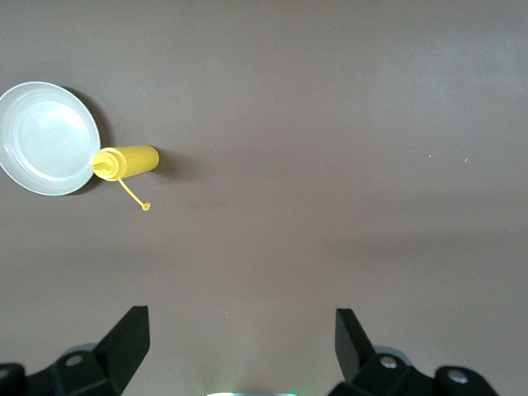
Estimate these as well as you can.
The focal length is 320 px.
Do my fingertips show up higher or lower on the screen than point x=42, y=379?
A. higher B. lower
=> A
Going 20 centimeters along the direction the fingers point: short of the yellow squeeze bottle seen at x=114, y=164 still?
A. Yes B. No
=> A
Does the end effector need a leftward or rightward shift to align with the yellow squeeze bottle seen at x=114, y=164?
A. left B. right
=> A
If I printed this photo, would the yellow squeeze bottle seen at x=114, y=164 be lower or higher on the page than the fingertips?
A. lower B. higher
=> B
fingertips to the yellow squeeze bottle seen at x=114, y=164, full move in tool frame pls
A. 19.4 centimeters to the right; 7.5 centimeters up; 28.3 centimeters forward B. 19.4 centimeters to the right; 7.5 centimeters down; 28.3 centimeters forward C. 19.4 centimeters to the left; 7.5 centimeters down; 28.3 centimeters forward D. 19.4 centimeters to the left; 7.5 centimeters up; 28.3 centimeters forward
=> D
